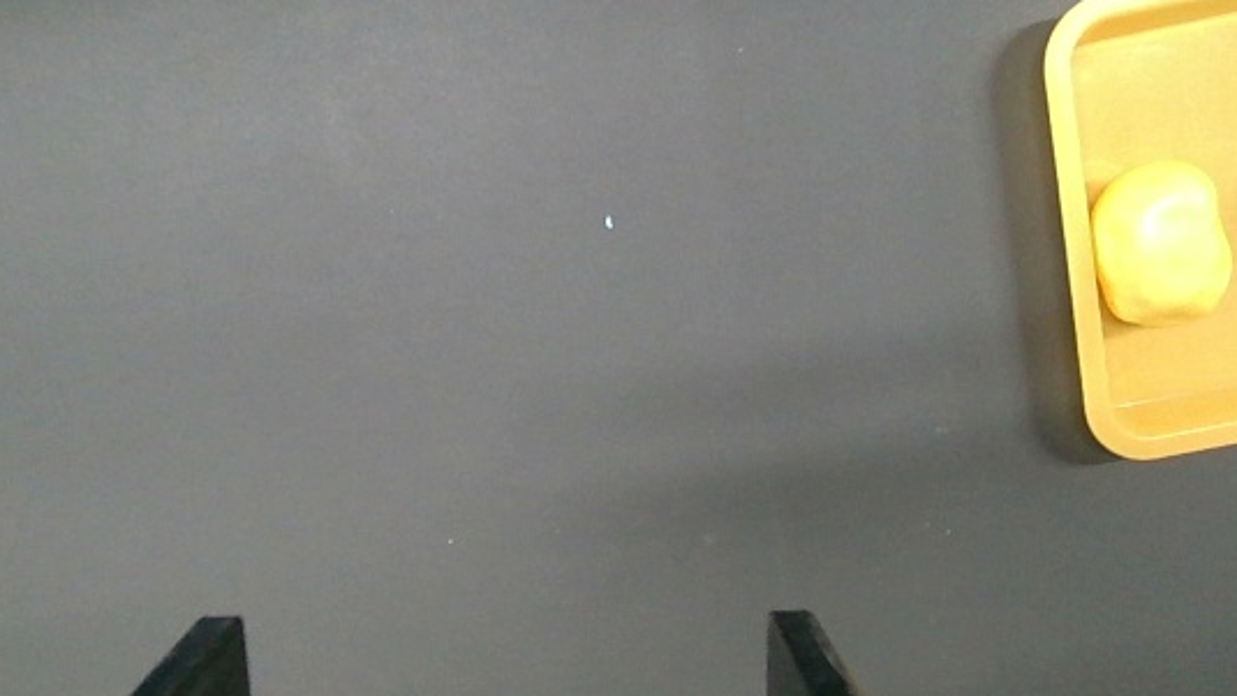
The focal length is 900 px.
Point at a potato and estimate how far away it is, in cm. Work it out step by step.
Location: (1161, 241)
Edge pixels: (1140, 167), (1178, 322)
Apparent span = √((1178 - 1140)² + (322 - 167)²) = 160 px
Physical span ≈ 8.6 cm
Distance = focal length · physical span / apparent span = 900 · 8.6 / 160 = 48.4 cm
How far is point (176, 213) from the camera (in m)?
0.526
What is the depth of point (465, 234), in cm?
52.5
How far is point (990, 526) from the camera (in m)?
0.546
